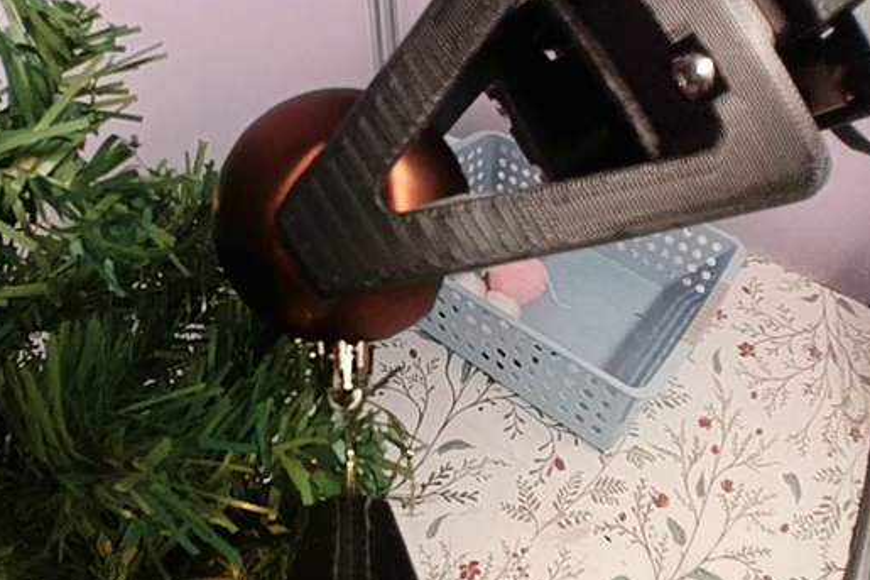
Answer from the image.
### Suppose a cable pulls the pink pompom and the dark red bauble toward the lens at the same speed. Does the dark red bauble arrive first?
yes

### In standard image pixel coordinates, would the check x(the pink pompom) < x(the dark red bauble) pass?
no

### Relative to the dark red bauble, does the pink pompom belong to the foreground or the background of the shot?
the background

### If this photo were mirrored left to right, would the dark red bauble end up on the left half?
no

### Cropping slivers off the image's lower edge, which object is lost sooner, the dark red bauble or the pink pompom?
the pink pompom

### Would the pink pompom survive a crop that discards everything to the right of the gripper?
no

